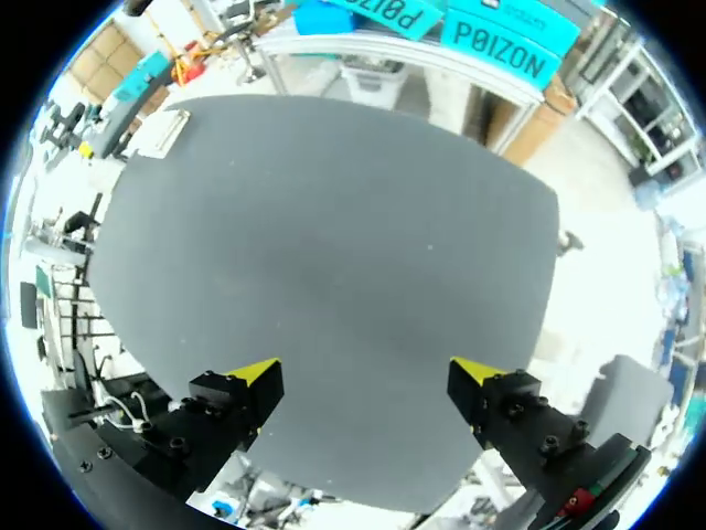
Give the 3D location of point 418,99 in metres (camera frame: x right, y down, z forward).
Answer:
(0.320, -1.042, 1.087)

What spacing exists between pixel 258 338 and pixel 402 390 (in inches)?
8.83

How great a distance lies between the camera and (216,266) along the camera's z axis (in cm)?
33.5

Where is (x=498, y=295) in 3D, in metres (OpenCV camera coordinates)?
(0.203, 0.032, 0.316)

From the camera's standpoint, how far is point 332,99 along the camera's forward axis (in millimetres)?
374

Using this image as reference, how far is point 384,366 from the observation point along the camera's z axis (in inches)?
12.14

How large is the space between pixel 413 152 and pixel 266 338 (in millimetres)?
377

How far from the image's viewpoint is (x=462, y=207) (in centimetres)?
33.5

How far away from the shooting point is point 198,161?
0.370 metres

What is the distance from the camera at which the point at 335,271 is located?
1.077 ft

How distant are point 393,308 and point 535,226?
0.962ft

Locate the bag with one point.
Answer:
(162,131)

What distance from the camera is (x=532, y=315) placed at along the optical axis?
30.9cm

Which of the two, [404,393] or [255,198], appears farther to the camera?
[255,198]

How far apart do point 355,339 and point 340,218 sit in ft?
0.578

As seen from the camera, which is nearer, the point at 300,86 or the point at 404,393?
the point at 404,393

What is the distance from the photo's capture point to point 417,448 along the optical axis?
28.6 cm

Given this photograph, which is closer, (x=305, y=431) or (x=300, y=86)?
(x=305, y=431)
